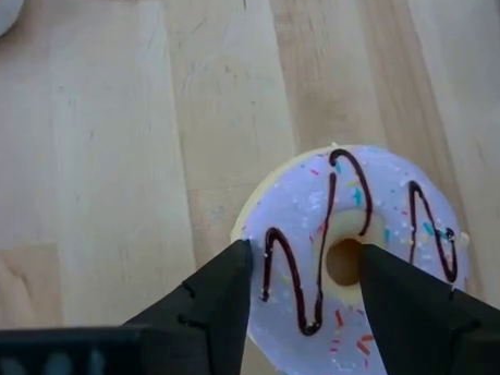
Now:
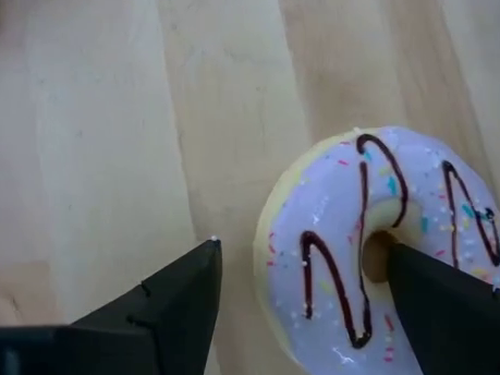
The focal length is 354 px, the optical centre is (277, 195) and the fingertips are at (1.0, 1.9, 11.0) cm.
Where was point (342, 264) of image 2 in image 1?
[301, 259]
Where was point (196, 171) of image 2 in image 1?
[195, 172]
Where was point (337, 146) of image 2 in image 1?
[313, 157]
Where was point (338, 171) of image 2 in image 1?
[309, 179]
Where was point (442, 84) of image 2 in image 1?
[418, 110]
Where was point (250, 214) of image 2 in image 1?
[235, 211]
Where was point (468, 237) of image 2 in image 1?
[426, 252]
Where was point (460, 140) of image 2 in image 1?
[432, 163]
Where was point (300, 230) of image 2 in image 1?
[267, 226]
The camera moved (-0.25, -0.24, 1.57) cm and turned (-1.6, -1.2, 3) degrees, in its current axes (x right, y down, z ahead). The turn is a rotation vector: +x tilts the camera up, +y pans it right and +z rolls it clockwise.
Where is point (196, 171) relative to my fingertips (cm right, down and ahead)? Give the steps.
In image 1: (195, 172)
Lens distortion: small
Corrected for the turn = (195, 172) rotated by (1.6, 1.2, -3) degrees = (201, 166)
Shift in x = 201 - 196 = 5 px, too small to triangulate
Depth by eye ≈ 11.9 cm
Right of the camera = (x - centre x) * depth / focal length = (196 - 277) * 11.9 / 354 = -2.7 cm
Down from the camera = (y - centre y) * depth / focal length = (171 - 195) * 11.9 / 354 = -0.8 cm
Offset = (right, down, depth) - fingertips = (-2.7, -0.8, 11.9) - (1.0, 1.9, 11.0) = (-3.7, -2.7, 0.9) cm
Would the fingertips close on that exact spot? no
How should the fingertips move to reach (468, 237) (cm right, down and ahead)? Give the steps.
In image 1: (426, 252)
Lens distortion: small
Corrected for the turn = (426, 252) rotated by (1.6, 1.2, -3) degrees = (437, 234)
Shift in x = 437 - 468 = -31 px
Pixels from centre = 437 - 277 = 160 px
Depth = (focal length * move right - pixels from centre * move ahead) / shift = (354 * (-0.25) - 160 * 1.57) / (-31) = (-88.5 - 251.2) / (-31) = -339.7 / (-31) = 11.0 cm
Right of the camera = (x - centre x) * depth / focal length = (468 - 277) * 11.0 / 354 = 5.9 cm
Down from the camera = (y - centre y) * depth / focal length = (237 - 195) * 11.0 / 354 = 1.3 cm
Offset = (right, down, depth) - fingertips = (5.9, 1.3, 11.0) - (1.0, 1.9, 11.0) = (4.9, -0.6, 0.0) cm
Would the fingertips close on that exact spot? maybe
